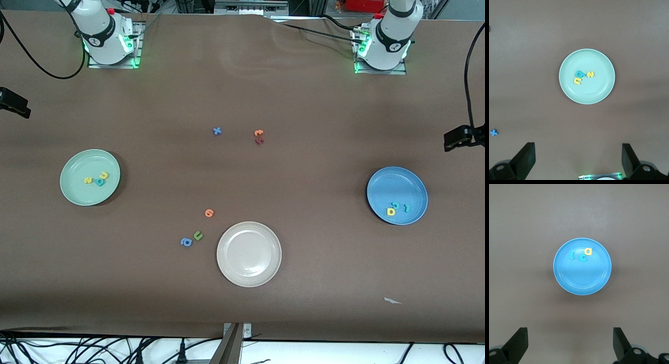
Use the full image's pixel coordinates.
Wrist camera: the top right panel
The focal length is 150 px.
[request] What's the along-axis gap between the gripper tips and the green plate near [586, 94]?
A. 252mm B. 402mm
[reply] B
